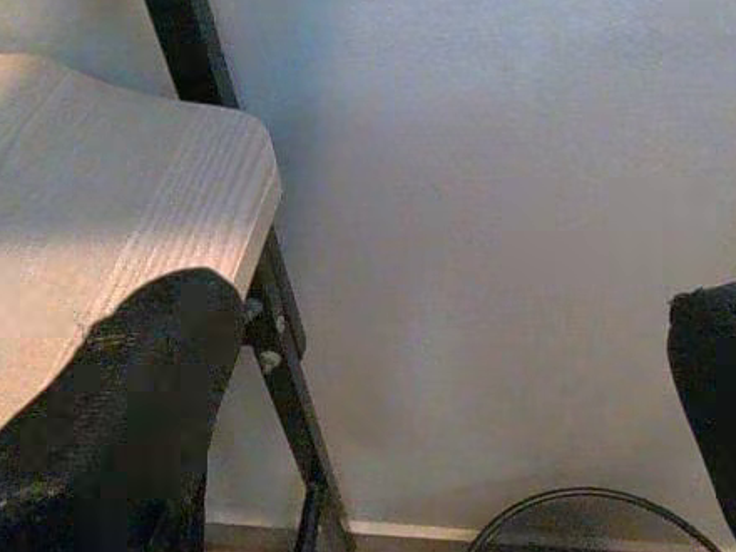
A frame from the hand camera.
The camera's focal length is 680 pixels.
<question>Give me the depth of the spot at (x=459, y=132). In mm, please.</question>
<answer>378</answer>
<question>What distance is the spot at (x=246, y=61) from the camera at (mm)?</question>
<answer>356</answer>
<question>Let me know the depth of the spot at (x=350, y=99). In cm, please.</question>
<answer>37</answer>
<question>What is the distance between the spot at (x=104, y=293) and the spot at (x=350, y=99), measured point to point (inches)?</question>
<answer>8</answer>
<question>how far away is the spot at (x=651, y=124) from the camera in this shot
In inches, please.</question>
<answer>14</answer>
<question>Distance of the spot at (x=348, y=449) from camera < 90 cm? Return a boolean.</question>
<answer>True</answer>
